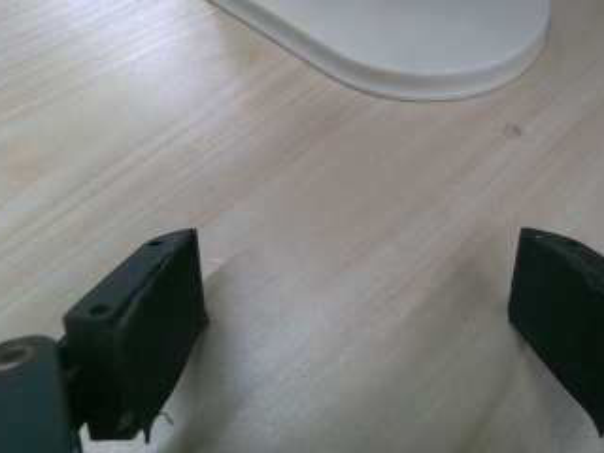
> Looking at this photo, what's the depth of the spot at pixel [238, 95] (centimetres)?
The z-distance from the camera to the spot at pixel [238, 95] is 15.0 cm.
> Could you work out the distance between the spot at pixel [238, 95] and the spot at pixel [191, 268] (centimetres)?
The vector from the spot at pixel [238, 95] to the spot at pixel [191, 268] has a length of 8.3 cm.
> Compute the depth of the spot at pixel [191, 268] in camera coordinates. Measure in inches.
Seen from the camera, the spot at pixel [191, 268] lies at a depth of 3.5 in.
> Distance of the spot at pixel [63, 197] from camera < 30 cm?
yes
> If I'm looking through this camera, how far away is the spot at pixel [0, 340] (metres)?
Relative to the camera, the spot at pixel [0, 340] sits at a depth of 0.110 m.
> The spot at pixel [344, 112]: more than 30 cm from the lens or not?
no
